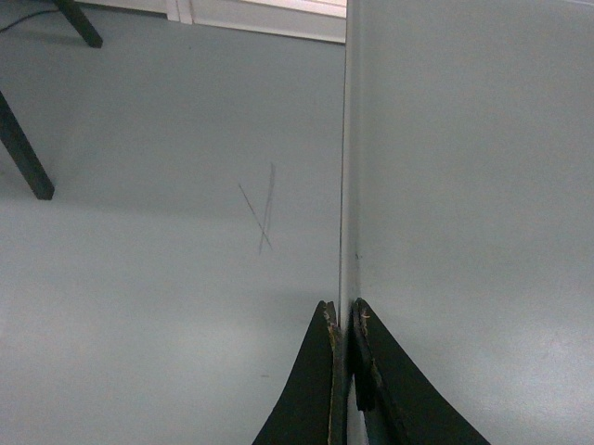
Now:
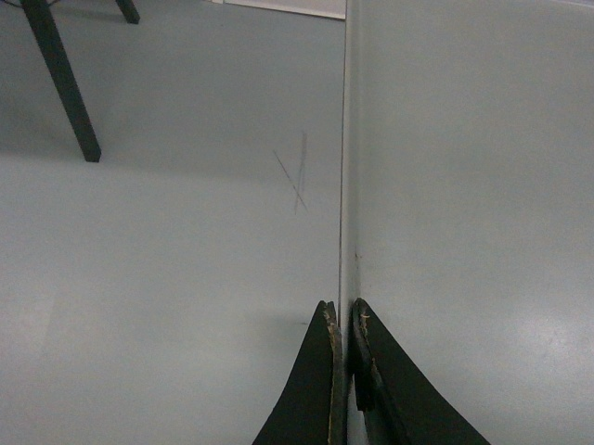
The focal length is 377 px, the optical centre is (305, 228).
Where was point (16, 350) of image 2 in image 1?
out of view
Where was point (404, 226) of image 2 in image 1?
moved
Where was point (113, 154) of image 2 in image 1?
[67, 190]
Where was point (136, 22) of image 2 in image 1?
[98, 46]
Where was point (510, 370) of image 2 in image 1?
moved
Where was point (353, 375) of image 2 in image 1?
on the gripper
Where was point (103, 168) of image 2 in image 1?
[56, 205]
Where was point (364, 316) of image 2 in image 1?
on the gripper
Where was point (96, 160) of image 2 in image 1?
[49, 198]
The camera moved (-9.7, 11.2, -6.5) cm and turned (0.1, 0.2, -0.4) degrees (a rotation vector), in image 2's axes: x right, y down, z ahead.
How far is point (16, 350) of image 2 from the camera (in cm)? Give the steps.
Match in image 1: out of view, so can't triangulate
Estimated depth ≈ 84.0 cm
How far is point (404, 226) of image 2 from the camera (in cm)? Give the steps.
Match in image 1: it moved, so can't triangulate
Estimated depth ≈ 12.1 cm
